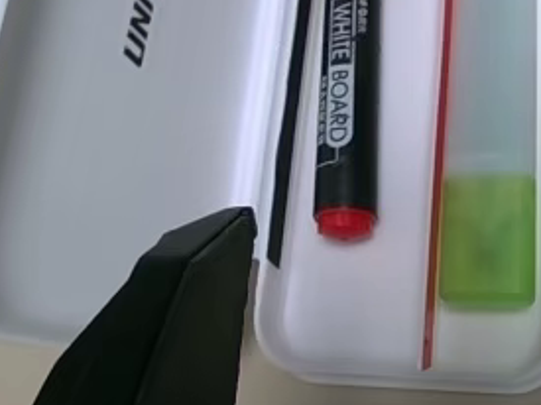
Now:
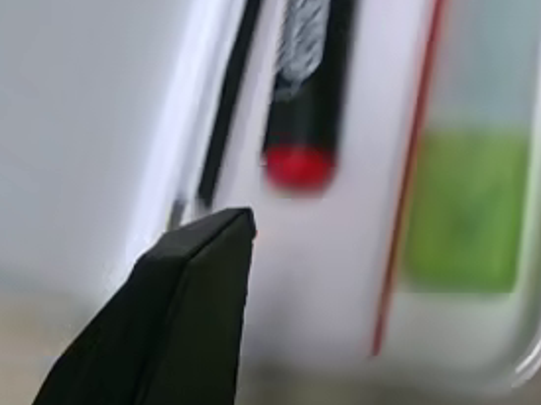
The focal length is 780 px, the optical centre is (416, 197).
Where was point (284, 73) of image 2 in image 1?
[324, 148]
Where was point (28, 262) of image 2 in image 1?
hidden
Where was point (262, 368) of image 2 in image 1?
[332, 386]
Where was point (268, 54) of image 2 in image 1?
[310, 132]
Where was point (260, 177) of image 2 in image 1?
[316, 232]
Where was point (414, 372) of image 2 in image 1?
[460, 379]
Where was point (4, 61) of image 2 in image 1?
[111, 175]
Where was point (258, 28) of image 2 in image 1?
[299, 111]
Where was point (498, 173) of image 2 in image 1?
[509, 208]
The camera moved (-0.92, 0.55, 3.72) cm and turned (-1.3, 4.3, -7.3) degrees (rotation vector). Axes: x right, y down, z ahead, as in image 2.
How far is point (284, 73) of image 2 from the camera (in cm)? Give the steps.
Match in image 1: (324, 148)
Lens distortion: small
Corrected for the turn = (324, 148) rotated by (1.3, -4.3, 7.3) degrees = (272, 114)
Disparity in y = 114 − 73 = 41 px
Pixels from centre = 114 − 197 = -83 px
Depth = (focal length × move down − pixels from centre × move ahead) / disparity = (780 × 0.55 − (-83) × 3.72) / 41 = (429 − (-308.76)) / 41 = 737.76 / 41 = 18.0 cm
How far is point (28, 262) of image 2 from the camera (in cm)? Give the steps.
Match in image 1: hidden, so can't triangulate
Depth ≈ 15.0 cm
